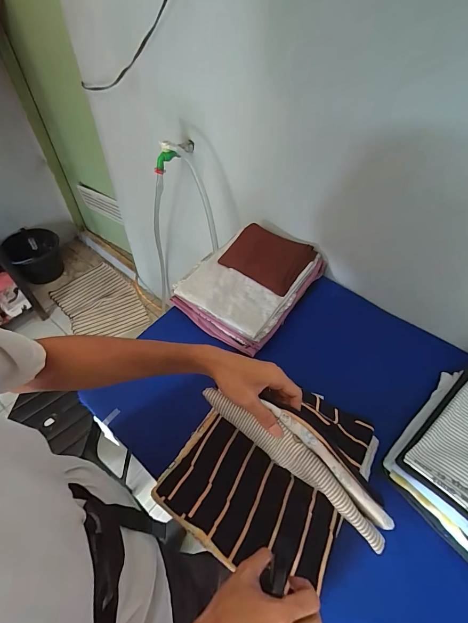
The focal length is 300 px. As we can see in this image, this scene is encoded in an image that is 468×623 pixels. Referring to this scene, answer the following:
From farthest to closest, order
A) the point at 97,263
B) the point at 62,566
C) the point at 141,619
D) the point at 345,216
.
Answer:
1. the point at 97,263
2. the point at 345,216
3. the point at 141,619
4. the point at 62,566

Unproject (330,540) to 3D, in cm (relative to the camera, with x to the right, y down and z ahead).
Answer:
(14.6, 34.8, 45.7)

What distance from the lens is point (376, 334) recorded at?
0.79 m

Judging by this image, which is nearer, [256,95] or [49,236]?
[256,95]

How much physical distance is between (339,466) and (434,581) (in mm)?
341

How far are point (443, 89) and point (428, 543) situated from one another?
0.93m

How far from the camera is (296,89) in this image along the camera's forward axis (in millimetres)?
711

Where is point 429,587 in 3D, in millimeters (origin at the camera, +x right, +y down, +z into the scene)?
(308, 434, 475)

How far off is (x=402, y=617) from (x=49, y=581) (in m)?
0.53

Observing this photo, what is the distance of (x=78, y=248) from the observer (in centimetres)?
195.5

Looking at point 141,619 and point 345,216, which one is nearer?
point 141,619

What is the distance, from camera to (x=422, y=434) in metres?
0.51

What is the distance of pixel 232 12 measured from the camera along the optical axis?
0.51 meters

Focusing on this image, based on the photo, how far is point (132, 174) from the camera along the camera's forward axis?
1366 mm

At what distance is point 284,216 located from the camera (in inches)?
44.69

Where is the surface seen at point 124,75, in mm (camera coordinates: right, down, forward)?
(-319, -691, 882)

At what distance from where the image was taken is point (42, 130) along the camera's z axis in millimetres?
1525

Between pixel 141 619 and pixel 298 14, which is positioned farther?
pixel 298 14

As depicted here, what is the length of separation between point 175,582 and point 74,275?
1748 millimetres

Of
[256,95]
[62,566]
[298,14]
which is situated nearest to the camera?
[62,566]

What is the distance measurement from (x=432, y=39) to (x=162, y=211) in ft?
3.27

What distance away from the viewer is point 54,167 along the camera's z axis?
5.554ft

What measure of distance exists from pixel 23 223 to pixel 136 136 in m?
1.09
